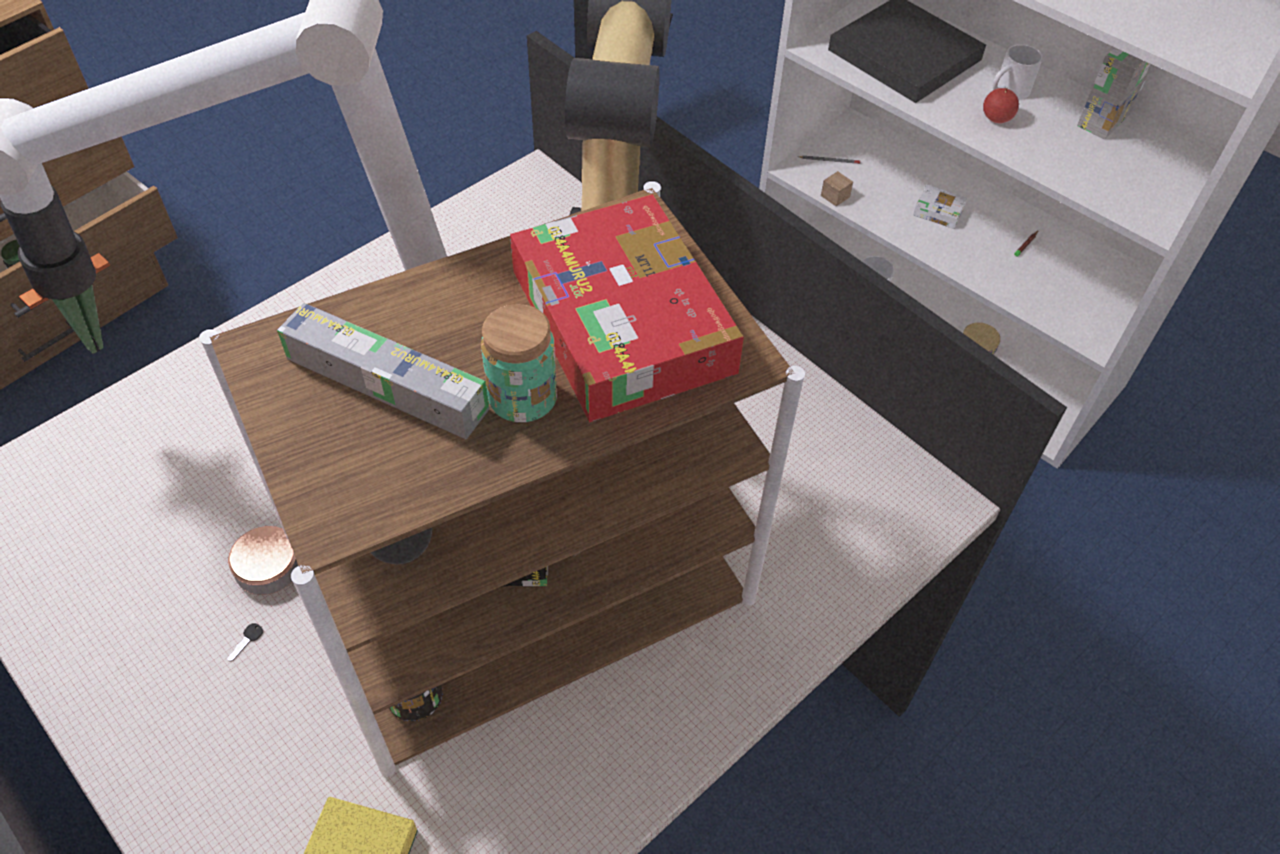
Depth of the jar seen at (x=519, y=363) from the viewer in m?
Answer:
0.97 metres
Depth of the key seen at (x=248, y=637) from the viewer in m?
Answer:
1.39 metres
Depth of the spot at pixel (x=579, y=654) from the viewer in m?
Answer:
1.38 metres
